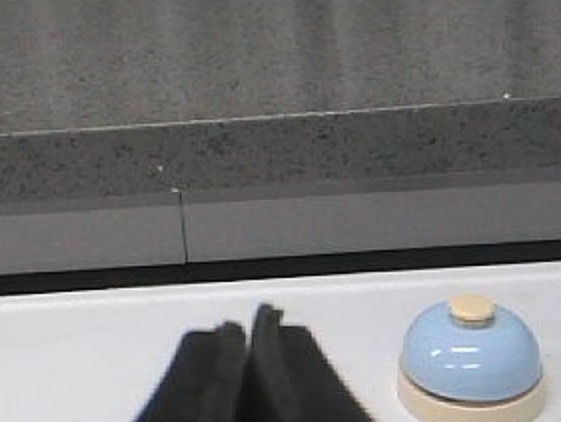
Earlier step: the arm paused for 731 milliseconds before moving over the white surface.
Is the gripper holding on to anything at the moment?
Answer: No, nothing
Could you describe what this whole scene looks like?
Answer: A dark gripper reaches in from the bottom over a smooth white surface, with a light blue domed bell with a cream button and base off to the right. Behind the white surface is a grey speckled ledge with a lighter grey panel below its edge.
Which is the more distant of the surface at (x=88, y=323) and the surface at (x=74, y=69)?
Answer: the surface at (x=74, y=69)
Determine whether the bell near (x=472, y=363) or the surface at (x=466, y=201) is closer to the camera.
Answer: the bell near (x=472, y=363)
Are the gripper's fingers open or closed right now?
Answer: The gripper looks closed, with its fingertips together.
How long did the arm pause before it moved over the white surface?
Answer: The arm paused for 731 milliseconds.
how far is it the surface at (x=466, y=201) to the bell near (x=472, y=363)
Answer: approximately 145 millimetres
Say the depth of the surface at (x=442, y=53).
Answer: approximately 589 millimetres
